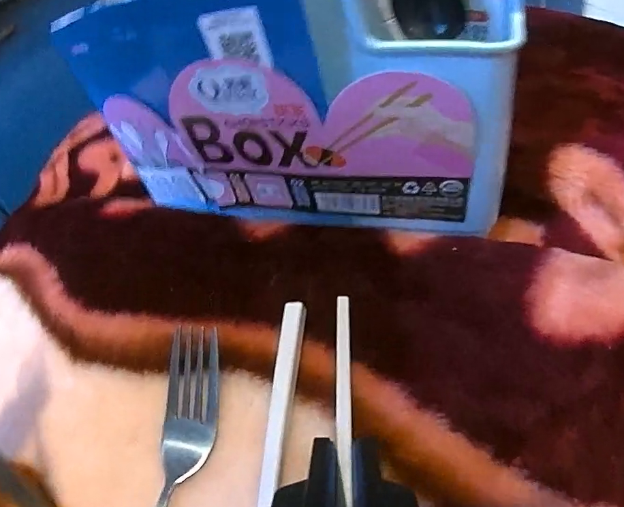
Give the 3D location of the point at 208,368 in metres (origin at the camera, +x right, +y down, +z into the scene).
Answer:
(-0.039, 0.041, 0.147)

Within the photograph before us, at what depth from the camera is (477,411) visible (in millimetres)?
116

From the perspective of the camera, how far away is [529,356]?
0.401ft

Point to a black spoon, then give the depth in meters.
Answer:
(424,5), 0.136 meters

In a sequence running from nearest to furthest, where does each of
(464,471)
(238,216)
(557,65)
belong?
1. (464,471)
2. (238,216)
3. (557,65)

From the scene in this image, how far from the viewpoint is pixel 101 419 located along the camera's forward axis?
5.83 inches

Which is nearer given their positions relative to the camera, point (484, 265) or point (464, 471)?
point (464, 471)

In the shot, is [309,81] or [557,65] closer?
[309,81]

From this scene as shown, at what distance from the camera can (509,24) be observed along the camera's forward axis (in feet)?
0.390

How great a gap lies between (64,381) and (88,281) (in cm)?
5.7

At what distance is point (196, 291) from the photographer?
17.5 centimetres

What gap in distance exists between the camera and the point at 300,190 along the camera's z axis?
17.2 centimetres

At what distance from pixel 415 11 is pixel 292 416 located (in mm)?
155

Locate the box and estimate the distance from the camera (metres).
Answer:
[298, 144], 0.150 metres

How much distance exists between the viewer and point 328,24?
107mm

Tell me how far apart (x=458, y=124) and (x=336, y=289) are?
7.5cm

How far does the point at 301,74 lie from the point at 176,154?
7.9cm

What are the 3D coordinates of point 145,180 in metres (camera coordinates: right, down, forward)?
(-0.091, -0.043, 0.216)

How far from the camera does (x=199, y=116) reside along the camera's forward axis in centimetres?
15.2
